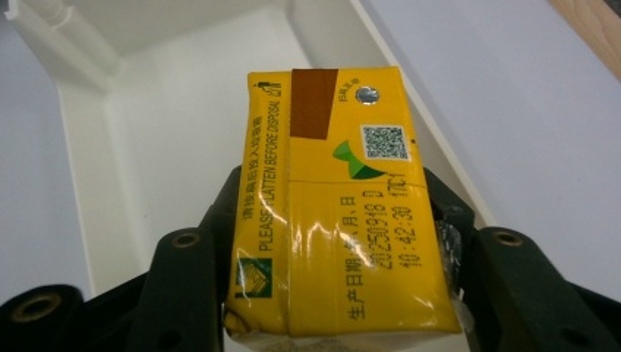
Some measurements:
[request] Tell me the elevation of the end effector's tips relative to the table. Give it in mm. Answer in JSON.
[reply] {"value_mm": 112}
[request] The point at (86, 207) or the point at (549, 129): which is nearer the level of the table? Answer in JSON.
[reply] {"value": "point at (549, 129)"}
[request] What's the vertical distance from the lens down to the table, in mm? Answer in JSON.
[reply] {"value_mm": 220}
